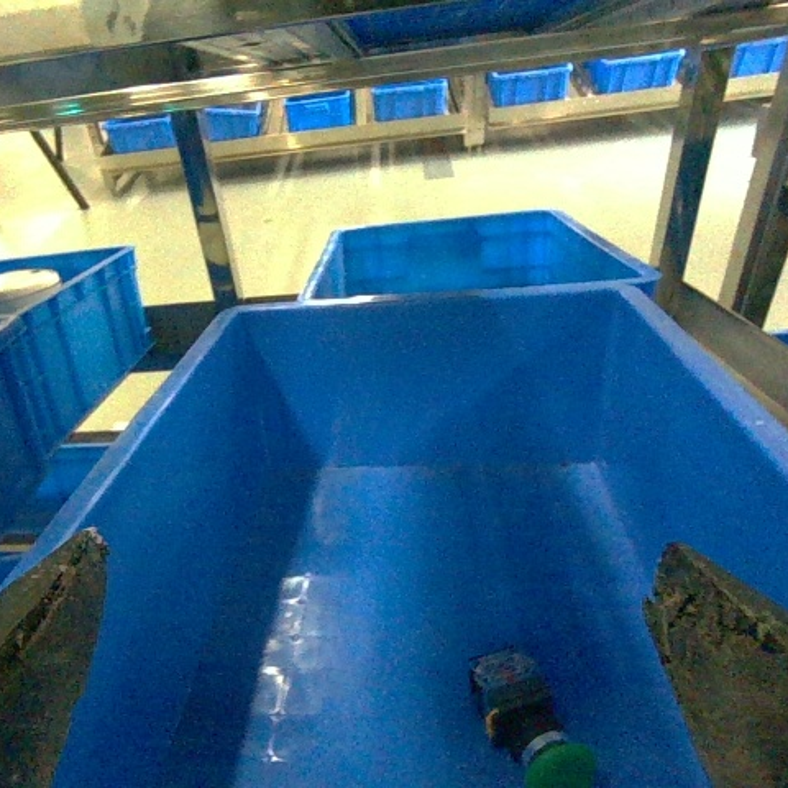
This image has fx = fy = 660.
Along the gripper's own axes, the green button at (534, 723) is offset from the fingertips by 0.105 m to the right, 0.250 m down and 0.144 m forward.
